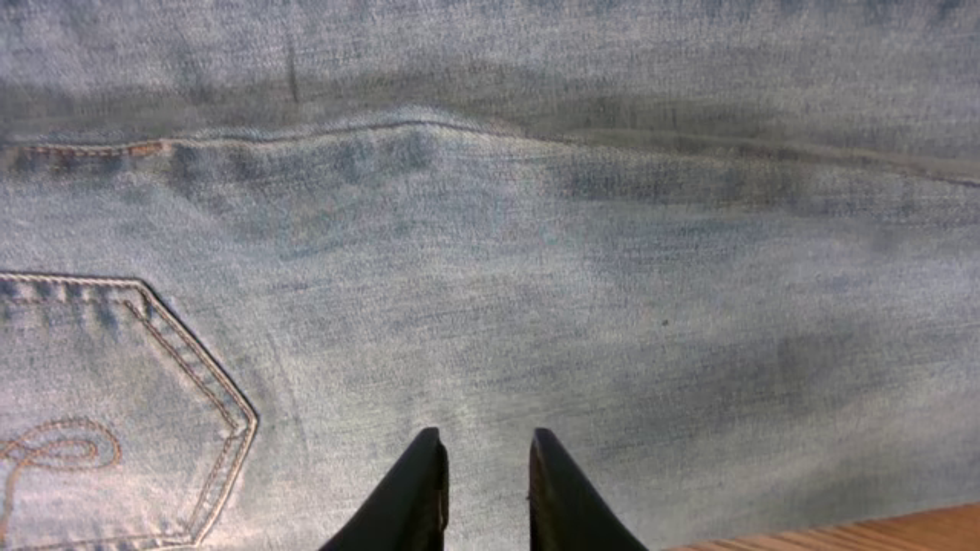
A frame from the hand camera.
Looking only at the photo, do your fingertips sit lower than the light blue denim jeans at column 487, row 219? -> yes
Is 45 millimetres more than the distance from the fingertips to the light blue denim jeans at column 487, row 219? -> no
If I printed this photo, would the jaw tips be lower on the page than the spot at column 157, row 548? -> no
